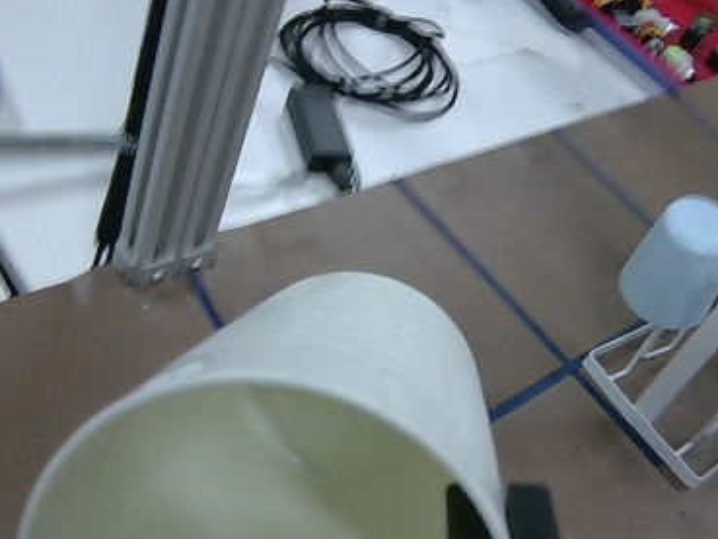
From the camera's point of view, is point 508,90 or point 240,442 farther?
point 508,90

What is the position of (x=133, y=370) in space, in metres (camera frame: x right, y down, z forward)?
(-0.146, 0.065, 0.611)

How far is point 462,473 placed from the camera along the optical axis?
139 millimetres

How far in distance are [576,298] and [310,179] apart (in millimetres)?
290

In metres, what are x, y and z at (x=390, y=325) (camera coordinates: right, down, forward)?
(0.006, 0.011, 0.172)

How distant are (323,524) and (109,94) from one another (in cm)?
77.8

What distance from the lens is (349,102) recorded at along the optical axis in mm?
1023

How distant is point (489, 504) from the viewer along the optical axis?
0.138m

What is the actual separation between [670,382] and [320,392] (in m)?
0.594

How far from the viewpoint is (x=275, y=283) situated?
69.9cm

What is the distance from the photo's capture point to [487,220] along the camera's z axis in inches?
32.71

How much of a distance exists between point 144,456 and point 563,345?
609 millimetres

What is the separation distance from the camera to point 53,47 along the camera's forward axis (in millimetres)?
927

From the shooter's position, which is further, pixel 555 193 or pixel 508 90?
pixel 508 90

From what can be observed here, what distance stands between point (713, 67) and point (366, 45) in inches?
23.58

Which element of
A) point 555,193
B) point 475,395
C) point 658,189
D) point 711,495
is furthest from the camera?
point 658,189

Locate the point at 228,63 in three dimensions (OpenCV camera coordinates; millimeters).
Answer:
(-77, -123, 540)

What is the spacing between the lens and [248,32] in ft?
1.744

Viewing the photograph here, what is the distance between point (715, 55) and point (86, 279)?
1.091 m

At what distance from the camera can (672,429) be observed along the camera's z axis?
2.389 feet

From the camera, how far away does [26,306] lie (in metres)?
0.618

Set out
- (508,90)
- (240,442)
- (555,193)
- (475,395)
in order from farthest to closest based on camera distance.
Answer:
(508,90), (555,193), (240,442), (475,395)

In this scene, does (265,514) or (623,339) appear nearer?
(265,514)
